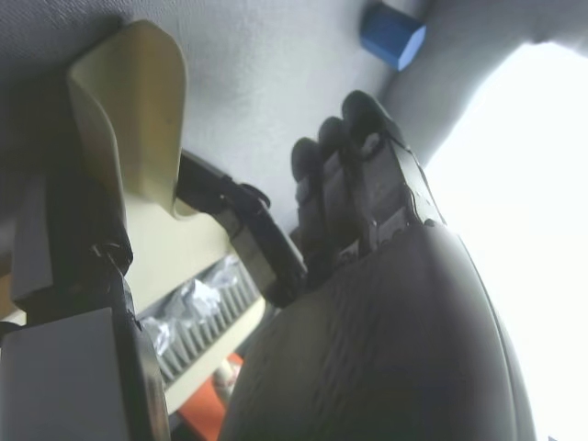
The Euclidean distance from the surface at [427, 133] to the surface at [244, 317] measures 30 centimeters.
The Euclidean distance from the surface at [565, 73] to the surface at [186, 26] measures 32 centimeters.
A straight line from the surface at [190, 58] to the surface at [60, 134] would be 6 centimeters long.
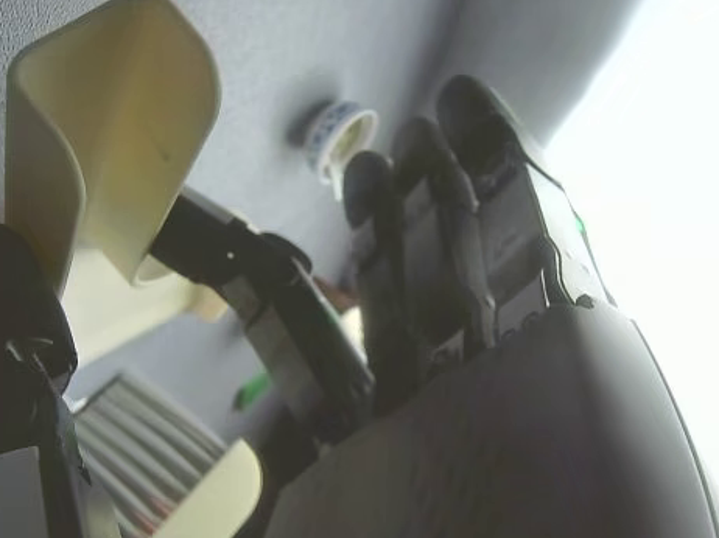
The Euclidean distance from the surface at [268, 41] to the surface at [291, 173] measures 9 centimeters.
The Euclidean distance from the surface at [217, 165] to the surface at [414, 17] measures 14 centimeters.
A straight line from the surface at [333, 67] to the surface at [383, 13] would be 4 centimeters long.
